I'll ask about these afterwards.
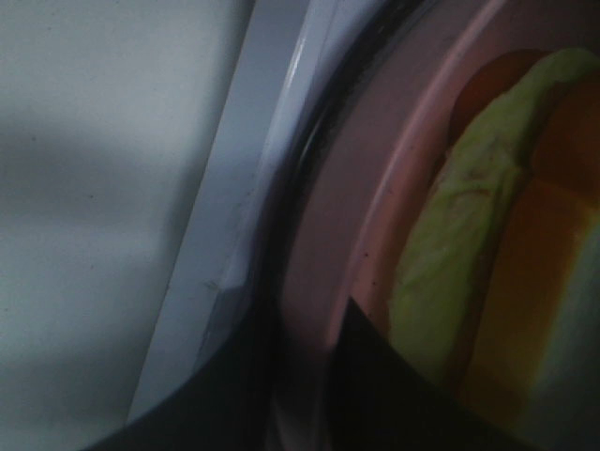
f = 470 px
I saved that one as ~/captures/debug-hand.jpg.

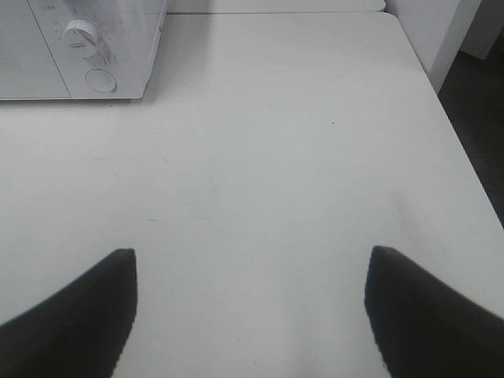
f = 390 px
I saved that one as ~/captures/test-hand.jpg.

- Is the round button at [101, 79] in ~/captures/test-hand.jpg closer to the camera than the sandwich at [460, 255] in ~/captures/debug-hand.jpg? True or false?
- false
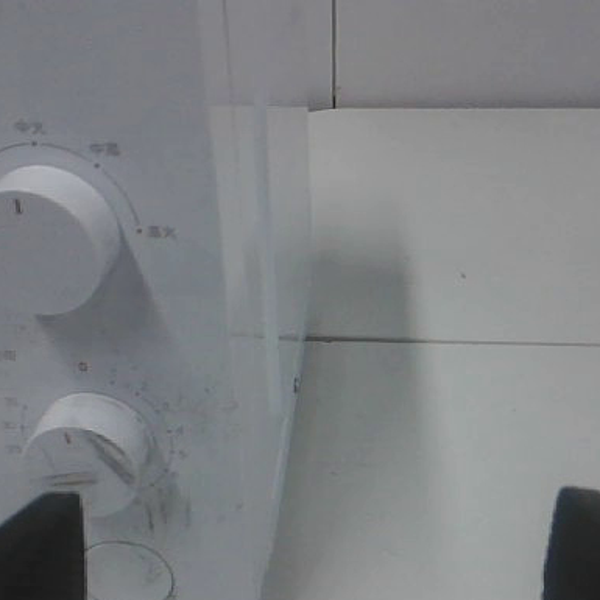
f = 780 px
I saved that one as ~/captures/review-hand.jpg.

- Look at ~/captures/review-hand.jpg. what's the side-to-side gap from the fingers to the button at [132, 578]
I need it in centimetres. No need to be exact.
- left by 7 cm
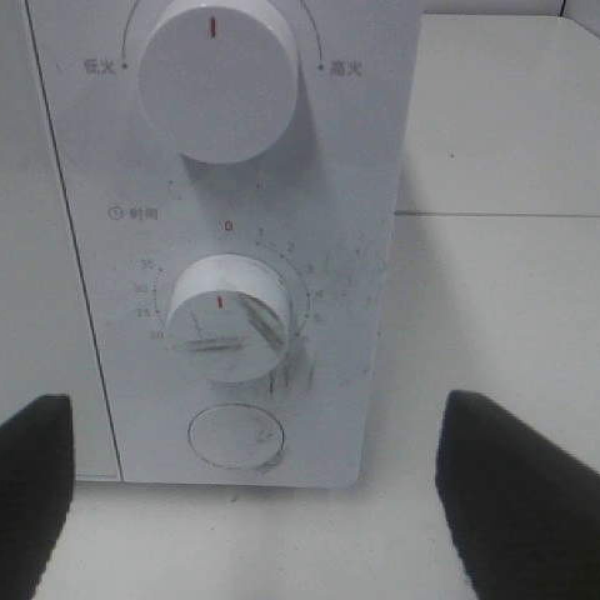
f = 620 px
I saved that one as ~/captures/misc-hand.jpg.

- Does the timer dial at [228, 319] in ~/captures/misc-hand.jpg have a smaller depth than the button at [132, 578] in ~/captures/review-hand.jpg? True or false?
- true
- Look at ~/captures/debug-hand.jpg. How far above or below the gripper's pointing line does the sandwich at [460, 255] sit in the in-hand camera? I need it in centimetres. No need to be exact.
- up by 1 cm
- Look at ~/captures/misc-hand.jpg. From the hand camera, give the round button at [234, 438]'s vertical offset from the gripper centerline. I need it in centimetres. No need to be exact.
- down by 7 cm
